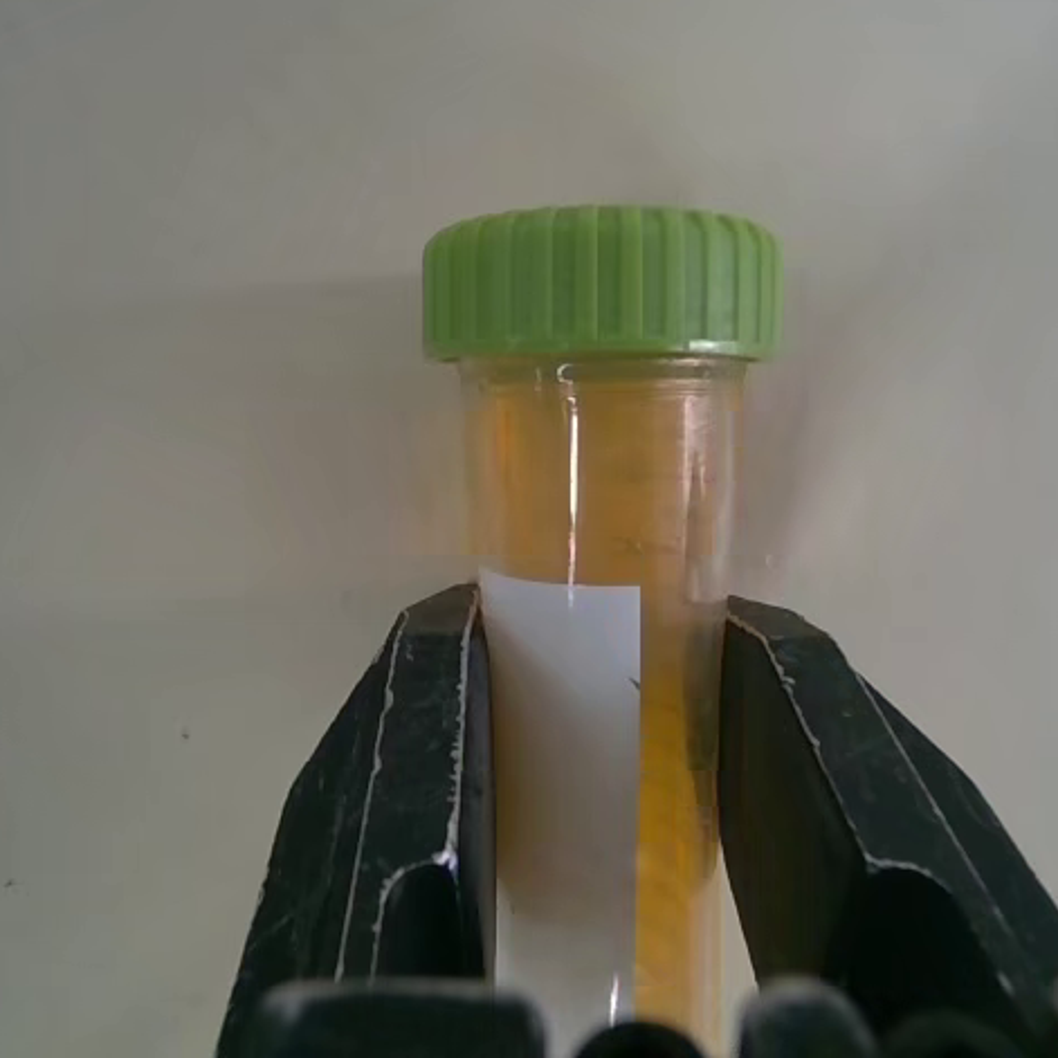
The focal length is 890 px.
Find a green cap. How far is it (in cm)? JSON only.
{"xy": [594, 277], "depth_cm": 7.4}
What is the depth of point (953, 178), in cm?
10.9
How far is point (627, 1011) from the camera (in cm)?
8.6
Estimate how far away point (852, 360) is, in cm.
11.0
